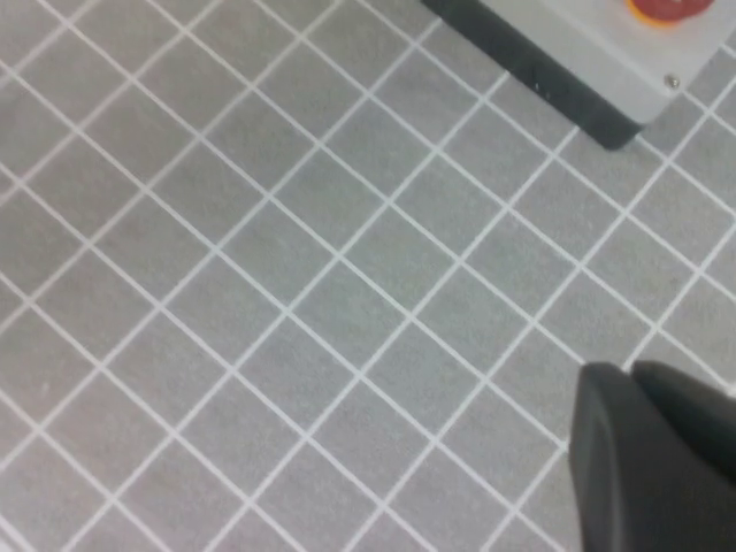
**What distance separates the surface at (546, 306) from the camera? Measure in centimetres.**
About 35.5 cm from the camera.

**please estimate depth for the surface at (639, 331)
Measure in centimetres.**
35.5 cm from the camera.

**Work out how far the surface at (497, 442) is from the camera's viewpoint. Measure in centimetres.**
33.8 cm, roughly.

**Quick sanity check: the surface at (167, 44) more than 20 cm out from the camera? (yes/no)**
Yes.

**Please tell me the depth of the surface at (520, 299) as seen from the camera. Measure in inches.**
Maybe 14.0 in.

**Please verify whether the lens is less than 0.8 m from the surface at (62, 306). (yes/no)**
Yes.

